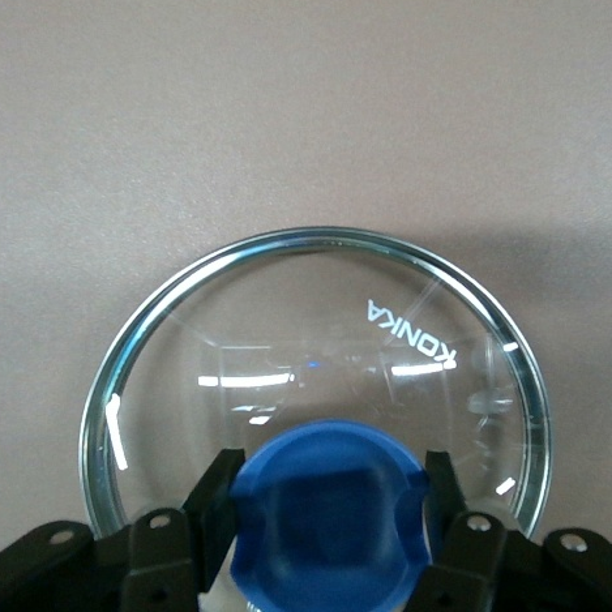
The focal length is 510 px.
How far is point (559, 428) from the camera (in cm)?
21.2
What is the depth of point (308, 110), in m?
0.193
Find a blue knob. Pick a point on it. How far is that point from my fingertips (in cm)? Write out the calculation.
Where the fingertips would meet: pixel (333, 495), depth ≈ 16.4 cm
Blue knob: pixel (322, 516), depth ≈ 14.1 cm
Ahead = object depth − fingertip depth = 14.1 − 16.4 = -2.3 cm
Right of the fingertips ≈ -0.2 cm
Down from the fingertips ≈ -0.3 cm
Distance = √(ahead² + right² + down²) = √((-2.3)² + (-0.2)² + (-0.3)²) = 2.3 cm
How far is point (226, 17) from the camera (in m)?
0.188
